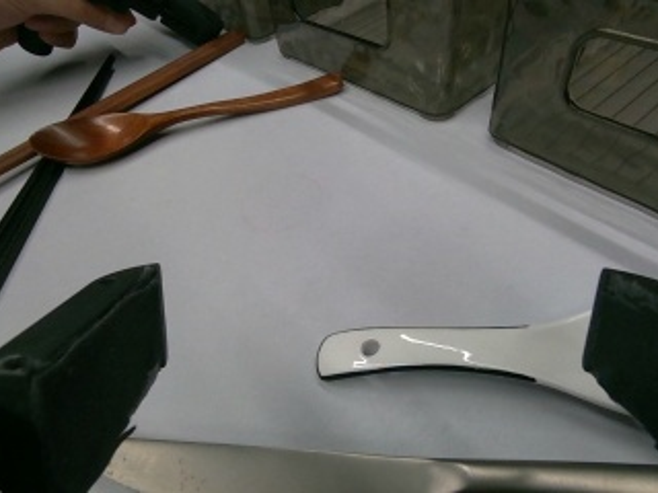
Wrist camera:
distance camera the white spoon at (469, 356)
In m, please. 0.138 m or so.
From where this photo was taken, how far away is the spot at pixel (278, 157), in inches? Looks like 9.3 in.
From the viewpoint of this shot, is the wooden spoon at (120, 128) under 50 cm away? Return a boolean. True
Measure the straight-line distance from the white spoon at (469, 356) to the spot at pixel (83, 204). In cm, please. They're about 20.9 cm apart.
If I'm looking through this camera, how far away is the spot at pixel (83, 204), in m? Maybe 0.238 m.
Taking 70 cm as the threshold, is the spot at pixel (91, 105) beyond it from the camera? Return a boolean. False
